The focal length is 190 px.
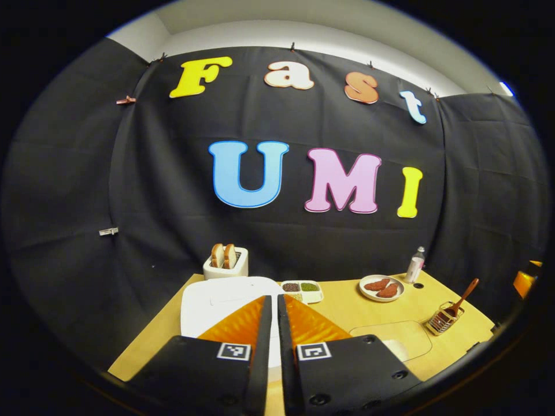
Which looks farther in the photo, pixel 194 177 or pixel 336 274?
pixel 336 274

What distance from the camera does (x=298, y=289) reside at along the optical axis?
0.650 m

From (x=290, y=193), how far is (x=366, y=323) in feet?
2.062

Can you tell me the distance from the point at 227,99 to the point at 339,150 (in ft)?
1.870

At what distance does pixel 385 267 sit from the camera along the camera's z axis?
2.696 ft

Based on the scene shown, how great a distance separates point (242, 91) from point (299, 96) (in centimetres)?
26.3

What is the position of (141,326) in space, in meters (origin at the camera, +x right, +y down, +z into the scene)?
(-0.719, 0.707, 0.572)

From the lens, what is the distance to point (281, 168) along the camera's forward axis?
749mm

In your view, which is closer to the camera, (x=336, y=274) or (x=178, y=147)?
(x=178, y=147)

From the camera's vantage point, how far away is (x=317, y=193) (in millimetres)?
776

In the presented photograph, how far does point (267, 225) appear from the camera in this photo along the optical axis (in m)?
0.775

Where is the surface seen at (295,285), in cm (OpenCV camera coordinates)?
(7.3, 35.1, 68.2)

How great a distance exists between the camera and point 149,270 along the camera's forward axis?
706 millimetres

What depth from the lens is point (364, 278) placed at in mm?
684

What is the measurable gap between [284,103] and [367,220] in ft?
2.354

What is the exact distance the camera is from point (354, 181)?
775 mm

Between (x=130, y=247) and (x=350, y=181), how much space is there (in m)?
1.084

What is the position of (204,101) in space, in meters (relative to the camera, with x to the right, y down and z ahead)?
(-0.329, -0.560, 0.668)

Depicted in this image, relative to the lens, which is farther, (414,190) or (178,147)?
(414,190)

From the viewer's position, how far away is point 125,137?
1.940 feet

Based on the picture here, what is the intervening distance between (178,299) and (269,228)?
0.493 m
